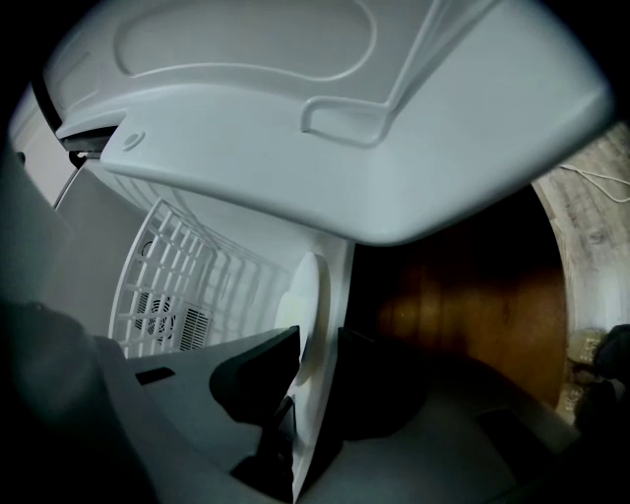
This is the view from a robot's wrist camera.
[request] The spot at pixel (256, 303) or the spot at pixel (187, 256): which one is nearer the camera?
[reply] spot at pixel (187, 256)
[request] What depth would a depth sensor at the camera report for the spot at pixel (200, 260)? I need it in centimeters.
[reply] 25.6
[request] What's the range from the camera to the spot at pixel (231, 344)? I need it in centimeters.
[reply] 23.8
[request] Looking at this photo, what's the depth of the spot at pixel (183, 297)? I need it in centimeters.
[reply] 22.2
